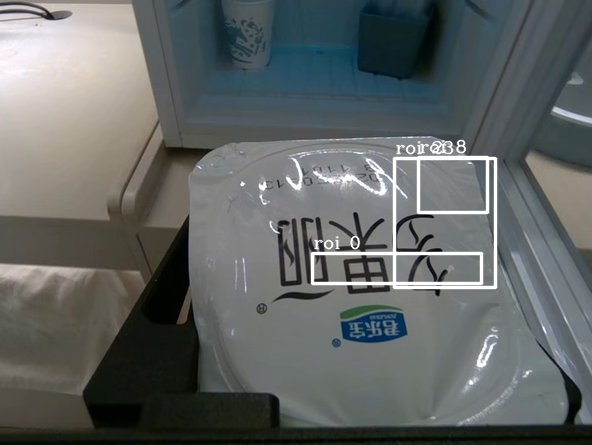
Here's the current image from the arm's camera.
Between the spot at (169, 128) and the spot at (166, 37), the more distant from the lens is the spot at (169, 128).
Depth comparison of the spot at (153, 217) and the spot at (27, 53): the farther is the spot at (27, 53).
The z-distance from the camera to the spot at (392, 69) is 0.53 m.
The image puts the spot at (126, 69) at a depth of 0.66 m.
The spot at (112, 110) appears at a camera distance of 0.57 m.
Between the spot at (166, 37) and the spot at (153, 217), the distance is 0.18 m.
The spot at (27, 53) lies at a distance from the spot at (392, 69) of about 0.66 m.
